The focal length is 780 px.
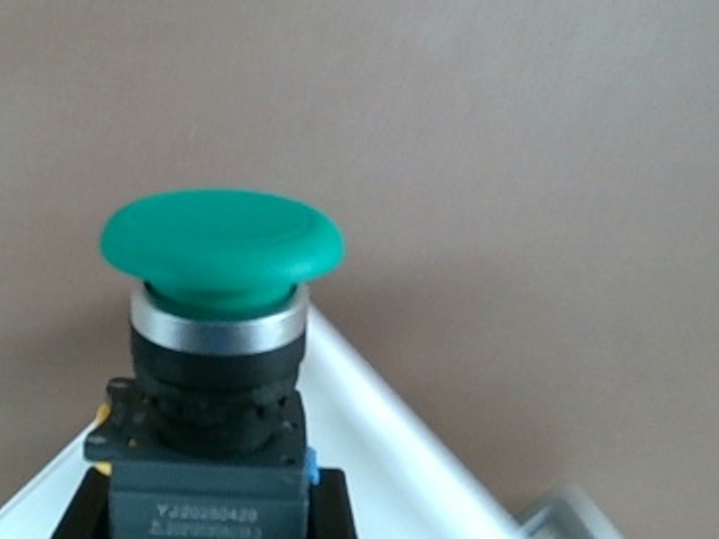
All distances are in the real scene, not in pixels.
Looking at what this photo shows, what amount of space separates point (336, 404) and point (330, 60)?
149mm

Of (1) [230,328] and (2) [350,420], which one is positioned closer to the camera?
(1) [230,328]

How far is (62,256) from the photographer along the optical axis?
0.342 m

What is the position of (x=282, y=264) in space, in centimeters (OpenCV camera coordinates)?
(-1.2, -0.1, 11.4)

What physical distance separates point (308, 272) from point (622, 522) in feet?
0.939

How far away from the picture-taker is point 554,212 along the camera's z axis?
33.4 cm

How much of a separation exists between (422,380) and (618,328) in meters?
0.085

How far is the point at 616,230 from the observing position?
0.334 m

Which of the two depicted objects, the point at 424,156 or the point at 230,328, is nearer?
the point at 230,328

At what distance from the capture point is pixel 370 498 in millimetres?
350

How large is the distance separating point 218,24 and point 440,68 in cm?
9.6

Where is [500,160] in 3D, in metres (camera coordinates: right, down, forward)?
(0.058, -0.046, 0.331)

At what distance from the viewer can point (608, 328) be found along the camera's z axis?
34.1cm

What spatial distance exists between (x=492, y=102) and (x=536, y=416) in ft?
0.446

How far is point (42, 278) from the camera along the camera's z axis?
1.128 ft

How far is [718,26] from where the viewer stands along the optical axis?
0.321m

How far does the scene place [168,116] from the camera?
1.086 feet

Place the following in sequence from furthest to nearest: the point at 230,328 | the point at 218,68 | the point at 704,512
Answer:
the point at 704,512
the point at 218,68
the point at 230,328

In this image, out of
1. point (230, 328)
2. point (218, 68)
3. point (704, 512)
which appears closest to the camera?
point (230, 328)

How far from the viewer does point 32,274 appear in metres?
0.344

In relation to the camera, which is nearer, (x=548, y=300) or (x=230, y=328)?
(x=230, y=328)

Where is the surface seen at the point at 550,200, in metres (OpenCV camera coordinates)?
(0.079, -0.029, 0.333)

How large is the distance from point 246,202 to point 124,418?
4.2cm
